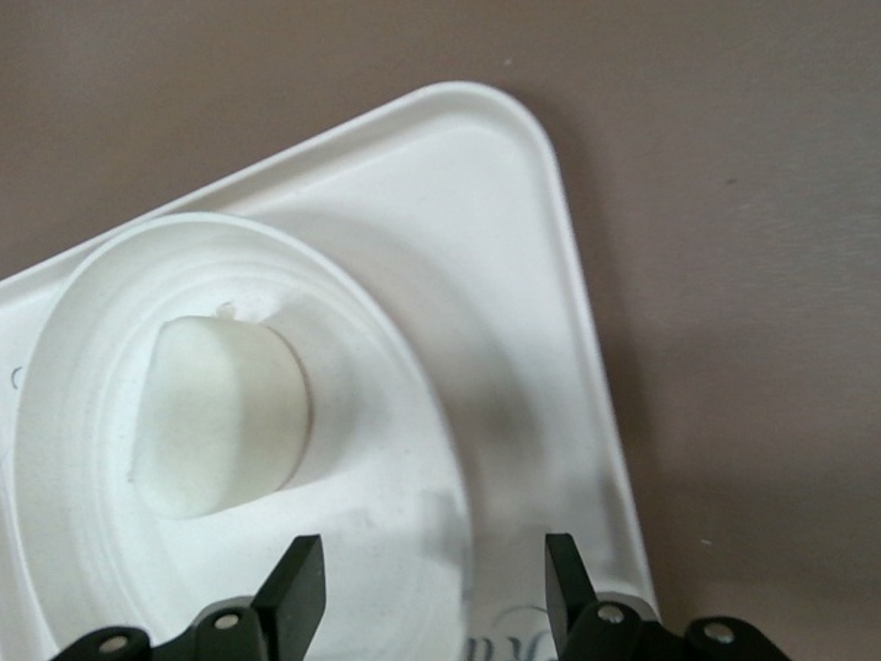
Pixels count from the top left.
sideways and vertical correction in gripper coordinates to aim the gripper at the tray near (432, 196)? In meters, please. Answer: The gripper should go 0.001m left and 0.106m up.
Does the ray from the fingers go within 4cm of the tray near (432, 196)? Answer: no
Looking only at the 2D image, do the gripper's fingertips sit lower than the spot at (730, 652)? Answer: No.
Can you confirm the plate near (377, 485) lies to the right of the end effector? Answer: no
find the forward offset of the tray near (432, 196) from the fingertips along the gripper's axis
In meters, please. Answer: Close to 0.023m.
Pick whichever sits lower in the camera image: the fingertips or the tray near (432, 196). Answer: In the camera image, the fingertips appear lower than the tray near (432, 196).
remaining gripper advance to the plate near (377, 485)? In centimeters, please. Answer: Close to 2.7cm.
